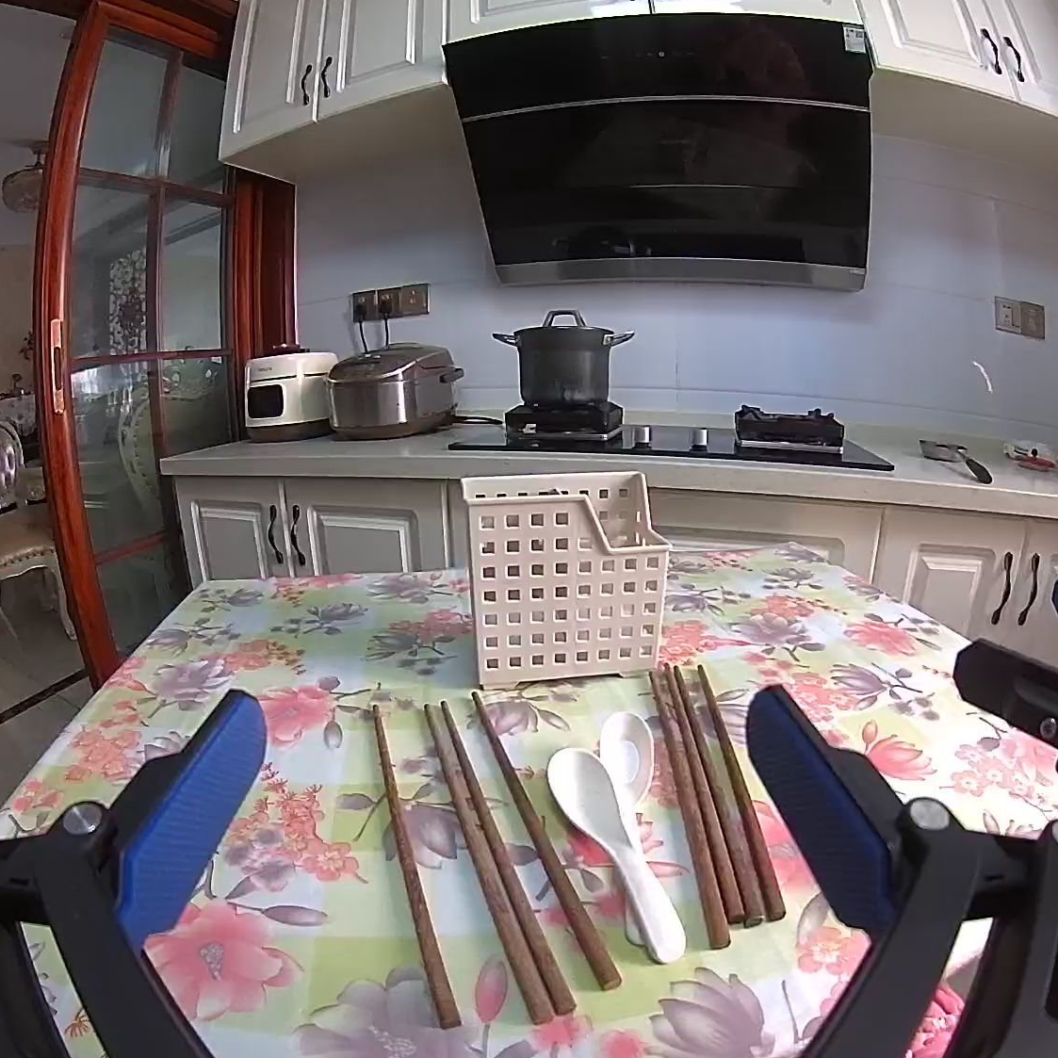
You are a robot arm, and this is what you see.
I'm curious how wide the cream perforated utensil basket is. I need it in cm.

14.2cm.

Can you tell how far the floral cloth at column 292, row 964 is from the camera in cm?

19.2cm.

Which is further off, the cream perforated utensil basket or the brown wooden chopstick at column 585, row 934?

The cream perforated utensil basket.

